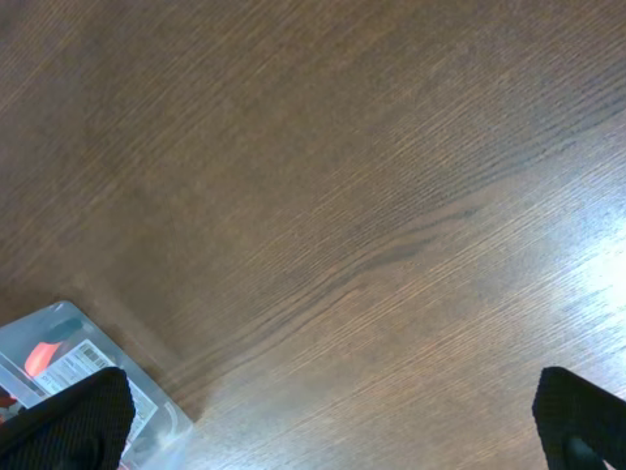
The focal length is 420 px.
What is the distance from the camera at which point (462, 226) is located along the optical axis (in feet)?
0.983

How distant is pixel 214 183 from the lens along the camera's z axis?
320mm

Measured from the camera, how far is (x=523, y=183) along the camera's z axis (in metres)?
0.285

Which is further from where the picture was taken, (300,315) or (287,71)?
(300,315)

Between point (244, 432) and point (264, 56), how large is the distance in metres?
0.310

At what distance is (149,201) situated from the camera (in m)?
0.332

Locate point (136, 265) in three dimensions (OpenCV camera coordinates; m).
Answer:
(-0.143, 0.025, 0.348)

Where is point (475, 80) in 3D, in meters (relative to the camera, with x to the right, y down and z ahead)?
(0.107, -0.102, 0.274)

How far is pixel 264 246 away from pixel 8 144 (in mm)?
217

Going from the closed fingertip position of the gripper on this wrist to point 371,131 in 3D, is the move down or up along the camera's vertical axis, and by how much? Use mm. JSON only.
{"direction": "up", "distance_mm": 106}

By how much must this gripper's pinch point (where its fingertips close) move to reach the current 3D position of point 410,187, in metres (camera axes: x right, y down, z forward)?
(0.066, -0.068, 0.203)

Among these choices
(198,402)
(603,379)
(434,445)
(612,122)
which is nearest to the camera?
(612,122)

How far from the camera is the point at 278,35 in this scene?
286mm

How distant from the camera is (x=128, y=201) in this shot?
0.334 metres

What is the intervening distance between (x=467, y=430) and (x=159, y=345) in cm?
26.7

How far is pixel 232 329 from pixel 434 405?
176 mm

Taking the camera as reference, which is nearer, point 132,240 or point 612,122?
point 612,122

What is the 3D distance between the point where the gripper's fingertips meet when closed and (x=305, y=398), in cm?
28.2

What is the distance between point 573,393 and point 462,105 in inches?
9.36

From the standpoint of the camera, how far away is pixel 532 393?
325 millimetres

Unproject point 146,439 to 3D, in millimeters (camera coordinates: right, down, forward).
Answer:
(-127, 156, 326)

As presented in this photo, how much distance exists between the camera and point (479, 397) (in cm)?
33.2

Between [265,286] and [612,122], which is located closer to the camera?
[612,122]

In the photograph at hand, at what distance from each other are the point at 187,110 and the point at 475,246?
0.756 feet

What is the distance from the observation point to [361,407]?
35.1cm

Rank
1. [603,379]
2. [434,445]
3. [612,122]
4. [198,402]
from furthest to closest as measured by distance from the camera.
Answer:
[198,402] → [434,445] → [603,379] → [612,122]

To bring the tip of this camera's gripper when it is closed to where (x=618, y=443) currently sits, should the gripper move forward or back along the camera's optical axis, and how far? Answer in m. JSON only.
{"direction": "back", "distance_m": 0.029}
